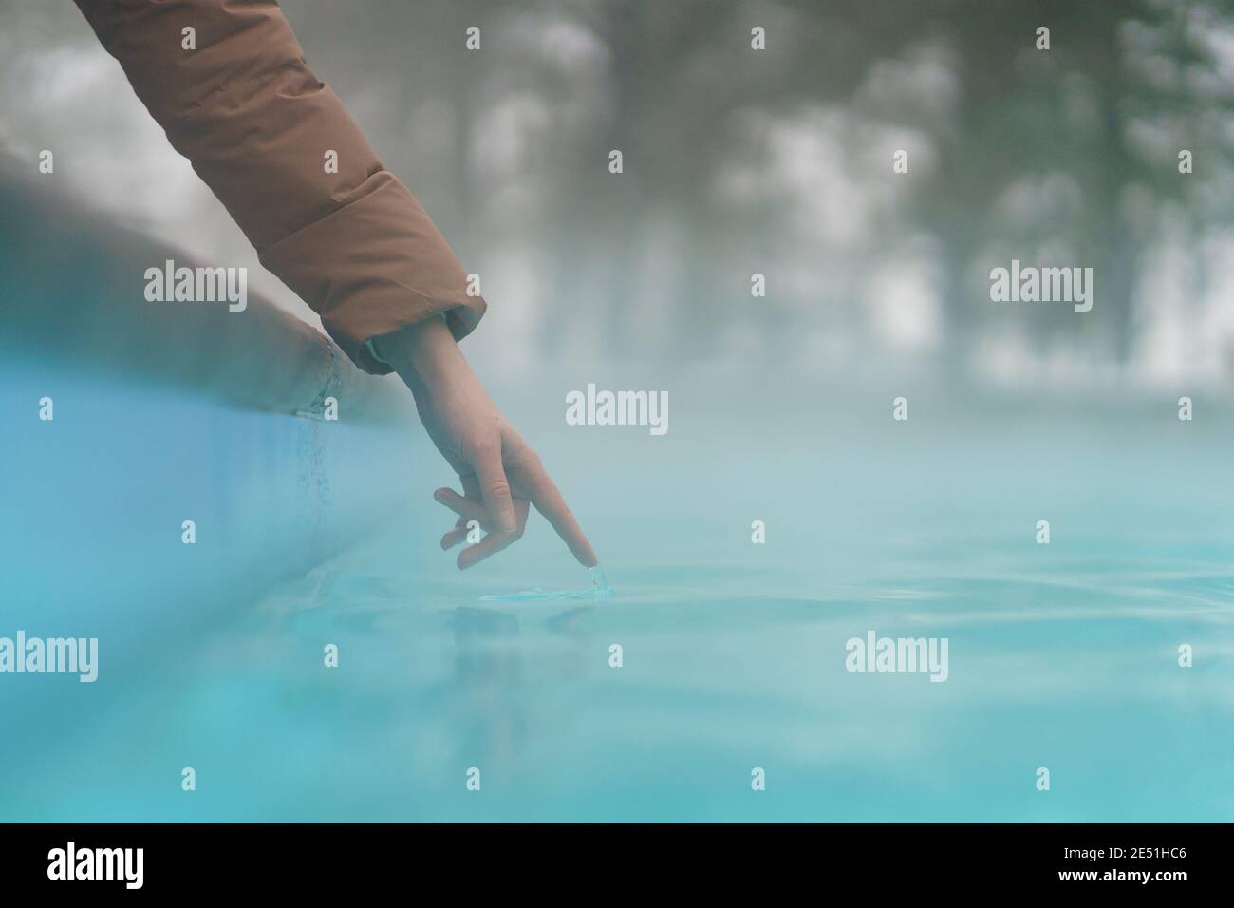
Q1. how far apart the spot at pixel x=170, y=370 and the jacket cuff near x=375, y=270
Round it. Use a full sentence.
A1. The spot at pixel x=170, y=370 and the jacket cuff near x=375, y=270 sit about 17 cm from each other.

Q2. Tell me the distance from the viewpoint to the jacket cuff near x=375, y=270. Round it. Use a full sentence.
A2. The camera sees the jacket cuff near x=375, y=270 at a depth of 87 cm.

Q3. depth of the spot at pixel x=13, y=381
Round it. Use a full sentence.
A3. Measured from the camera, the spot at pixel x=13, y=381 is 79 cm away.

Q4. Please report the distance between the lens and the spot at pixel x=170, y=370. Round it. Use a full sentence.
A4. The spot at pixel x=170, y=370 lies at roughly 94 cm from the camera.

